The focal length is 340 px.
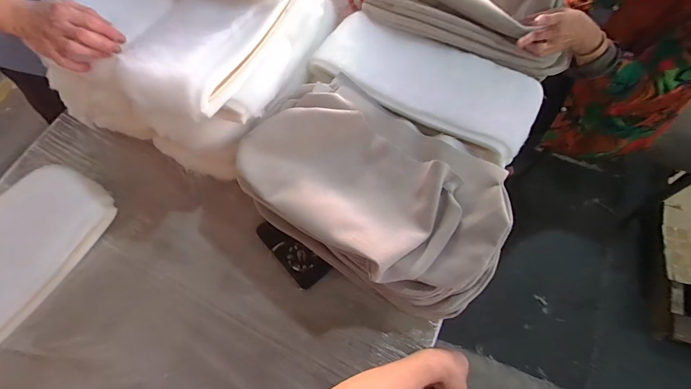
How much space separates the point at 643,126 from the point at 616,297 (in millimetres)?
631

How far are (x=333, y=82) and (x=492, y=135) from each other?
335 mm

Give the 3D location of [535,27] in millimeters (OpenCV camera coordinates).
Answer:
(367, -323, 666)

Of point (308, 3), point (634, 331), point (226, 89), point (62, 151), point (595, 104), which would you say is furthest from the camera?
point (634, 331)

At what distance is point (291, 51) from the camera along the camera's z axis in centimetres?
69.3

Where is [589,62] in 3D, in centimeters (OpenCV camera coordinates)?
(54.4, -29.3, 76.8)

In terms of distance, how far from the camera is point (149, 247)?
712 millimetres

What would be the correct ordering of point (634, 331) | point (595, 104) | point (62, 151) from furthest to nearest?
point (634, 331) > point (595, 104) > point (62, 151)

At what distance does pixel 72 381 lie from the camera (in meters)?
0.61

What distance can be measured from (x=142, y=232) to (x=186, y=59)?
39.3 cm

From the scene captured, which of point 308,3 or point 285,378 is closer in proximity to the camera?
point 285,378

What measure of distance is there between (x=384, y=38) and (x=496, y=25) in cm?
23.5

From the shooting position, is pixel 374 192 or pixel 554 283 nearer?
pixel 374 192

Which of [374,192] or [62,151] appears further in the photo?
[62,151]

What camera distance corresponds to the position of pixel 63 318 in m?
0.66

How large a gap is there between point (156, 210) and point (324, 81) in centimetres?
46.0

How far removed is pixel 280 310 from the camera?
25.66 inches

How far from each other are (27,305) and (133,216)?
24.3 centimetres

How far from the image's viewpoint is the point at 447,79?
73.0 centimetres

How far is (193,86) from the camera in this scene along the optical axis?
50.8cm

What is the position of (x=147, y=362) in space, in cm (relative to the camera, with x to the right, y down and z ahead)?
(-35.6, 30.2, 61.9)

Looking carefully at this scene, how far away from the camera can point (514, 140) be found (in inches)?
25.38

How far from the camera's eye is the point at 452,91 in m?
0.73
